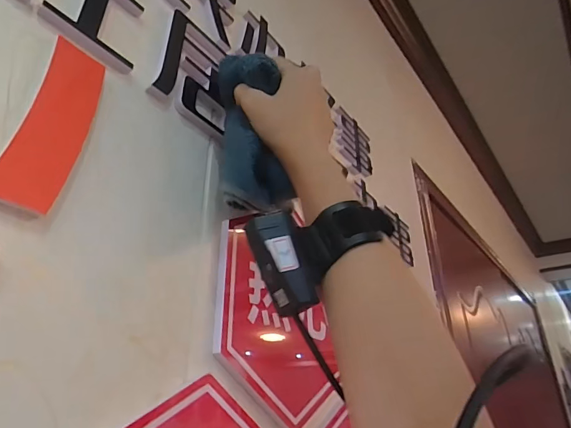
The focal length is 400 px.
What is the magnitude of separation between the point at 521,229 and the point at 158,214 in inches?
95.21

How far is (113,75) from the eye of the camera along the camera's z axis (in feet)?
1.104

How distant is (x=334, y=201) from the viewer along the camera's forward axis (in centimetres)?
30.4

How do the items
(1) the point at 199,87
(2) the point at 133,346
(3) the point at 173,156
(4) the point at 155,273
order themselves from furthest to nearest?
(1) the point at 199,87 → (3) the point at 173,156 → (4) the point at 155,273 → (2) the point at 133,346

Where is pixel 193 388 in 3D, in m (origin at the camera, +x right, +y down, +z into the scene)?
(-0.073, 0.138, 0.314)

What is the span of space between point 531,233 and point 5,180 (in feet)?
8.589

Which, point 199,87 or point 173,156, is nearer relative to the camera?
point 173,156

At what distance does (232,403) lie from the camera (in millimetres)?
336

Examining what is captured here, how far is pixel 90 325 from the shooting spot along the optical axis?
0.264 m

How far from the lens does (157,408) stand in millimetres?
286

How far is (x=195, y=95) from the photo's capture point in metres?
0.409

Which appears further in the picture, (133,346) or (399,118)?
(399,118)

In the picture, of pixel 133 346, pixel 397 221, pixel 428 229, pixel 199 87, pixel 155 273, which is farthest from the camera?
pixel 428 229

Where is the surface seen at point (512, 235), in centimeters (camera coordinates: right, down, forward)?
(129.0, 12.3, 239.5)

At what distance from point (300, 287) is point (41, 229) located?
0.174m

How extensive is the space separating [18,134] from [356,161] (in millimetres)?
554

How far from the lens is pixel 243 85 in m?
0.378

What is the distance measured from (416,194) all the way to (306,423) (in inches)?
27.89

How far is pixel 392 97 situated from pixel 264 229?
33.77 inches

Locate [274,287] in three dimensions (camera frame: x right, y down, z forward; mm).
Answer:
(-8, 51, 280)

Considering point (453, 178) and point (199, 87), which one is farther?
point (453, 178)

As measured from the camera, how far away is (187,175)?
382 mm

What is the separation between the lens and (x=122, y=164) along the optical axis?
321mm
